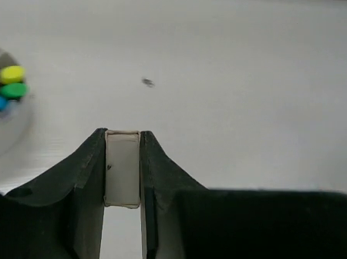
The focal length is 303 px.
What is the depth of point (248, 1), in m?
0.706
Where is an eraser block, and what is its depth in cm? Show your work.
Pixel: (121, 177)
Edge pixels: (122, 131), (122, 206)
Apparent size = 206 - 131 = 75 px
Actual size ~ 3.1 cm
Depth = focal length * actual size / apparent size = 303 * 3.1 / 75 = 12.5 cm
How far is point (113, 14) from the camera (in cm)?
59.7
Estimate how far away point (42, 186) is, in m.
0.077
